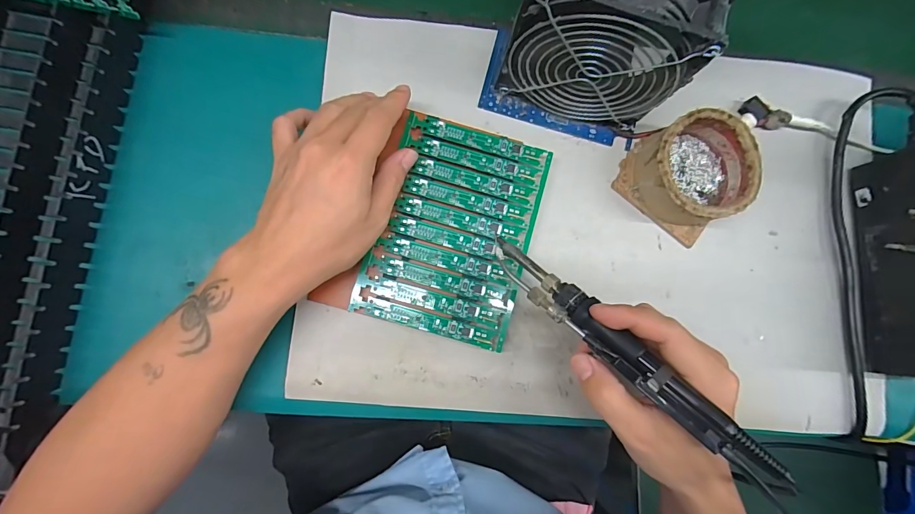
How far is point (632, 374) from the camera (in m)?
0.243
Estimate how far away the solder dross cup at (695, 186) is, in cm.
32.2
